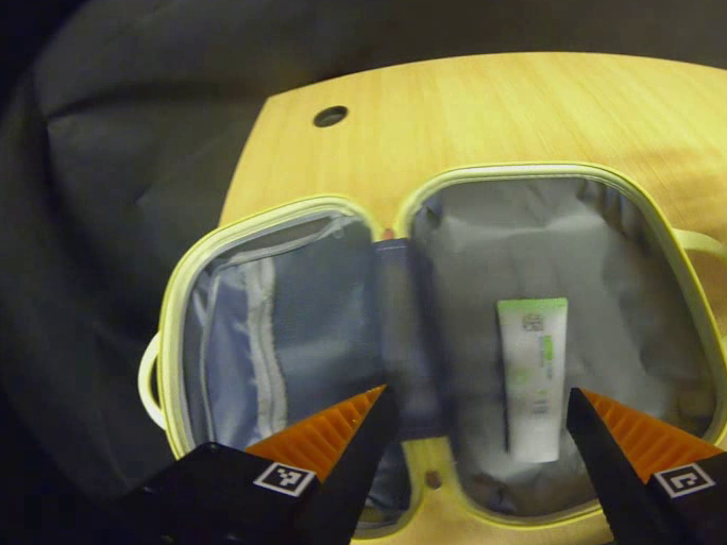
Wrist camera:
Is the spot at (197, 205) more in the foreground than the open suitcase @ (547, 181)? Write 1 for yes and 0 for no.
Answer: 0
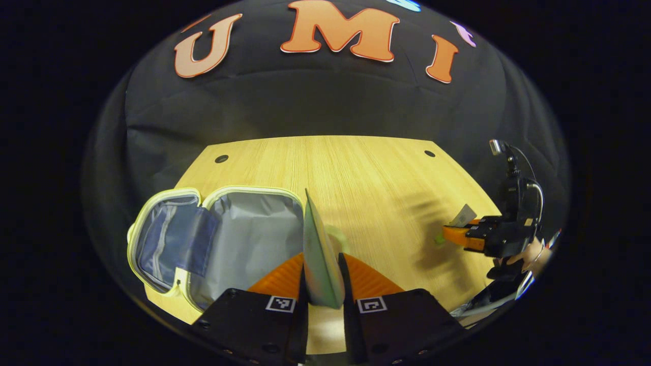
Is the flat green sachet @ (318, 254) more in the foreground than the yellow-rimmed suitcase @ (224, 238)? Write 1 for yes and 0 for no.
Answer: 1
